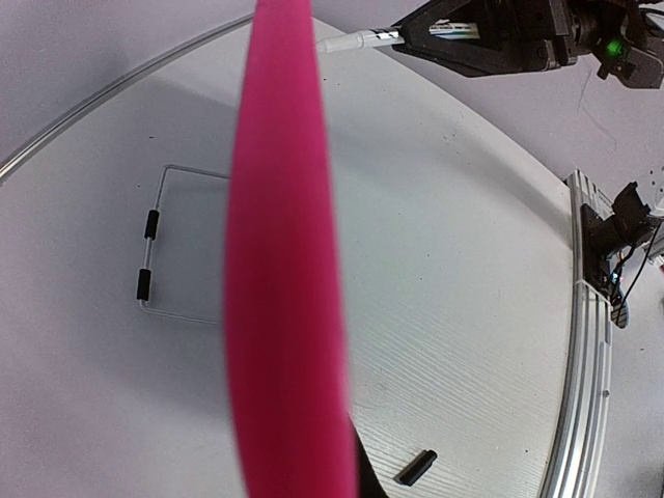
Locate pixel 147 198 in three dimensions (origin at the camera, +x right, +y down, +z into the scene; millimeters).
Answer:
(-178, -45, 328)

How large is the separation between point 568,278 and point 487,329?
0.746ft

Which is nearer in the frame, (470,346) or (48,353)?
(48,353)

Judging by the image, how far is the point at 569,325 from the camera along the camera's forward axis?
421mm

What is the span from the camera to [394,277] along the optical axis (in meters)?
0.369

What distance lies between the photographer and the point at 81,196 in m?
0.304

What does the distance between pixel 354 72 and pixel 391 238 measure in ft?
1.076

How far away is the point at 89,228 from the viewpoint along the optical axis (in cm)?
29.2

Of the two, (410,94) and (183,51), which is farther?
(410,94)

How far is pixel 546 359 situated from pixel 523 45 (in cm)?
38.1

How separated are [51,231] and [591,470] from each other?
69.2 centimetres

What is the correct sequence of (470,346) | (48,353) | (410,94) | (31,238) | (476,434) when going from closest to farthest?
(48,353) → (31,238) → (476,434) → (470,346) → (410,94)

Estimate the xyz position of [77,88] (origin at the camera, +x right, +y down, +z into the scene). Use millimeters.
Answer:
(-315, -197, 348)

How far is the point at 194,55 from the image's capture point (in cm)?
46.4

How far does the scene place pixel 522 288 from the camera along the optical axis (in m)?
0.423

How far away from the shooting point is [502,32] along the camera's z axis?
17.2 centimetres

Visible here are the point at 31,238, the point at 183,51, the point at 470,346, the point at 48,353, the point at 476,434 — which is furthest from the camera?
the point at 183,51

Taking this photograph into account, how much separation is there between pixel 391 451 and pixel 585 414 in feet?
0.978

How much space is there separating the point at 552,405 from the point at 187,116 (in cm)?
58.3

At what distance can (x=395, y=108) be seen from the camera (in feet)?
1.747

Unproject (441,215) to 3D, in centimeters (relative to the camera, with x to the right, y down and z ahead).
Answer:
(15.3, -3.5, 43.9)

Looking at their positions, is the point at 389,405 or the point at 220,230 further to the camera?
the point at 220,230

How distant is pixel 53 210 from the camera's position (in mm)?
287
